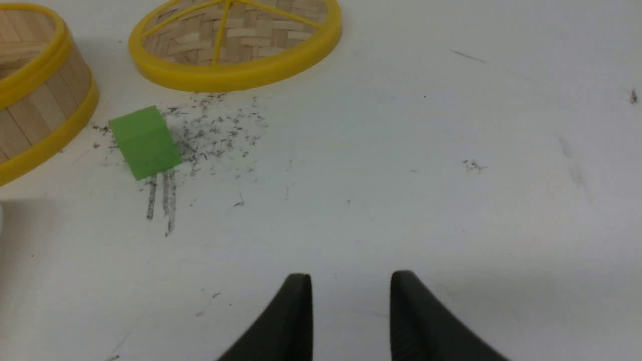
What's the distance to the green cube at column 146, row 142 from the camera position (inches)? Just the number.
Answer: 12.4
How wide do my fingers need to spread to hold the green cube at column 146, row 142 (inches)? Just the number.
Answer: 1.4
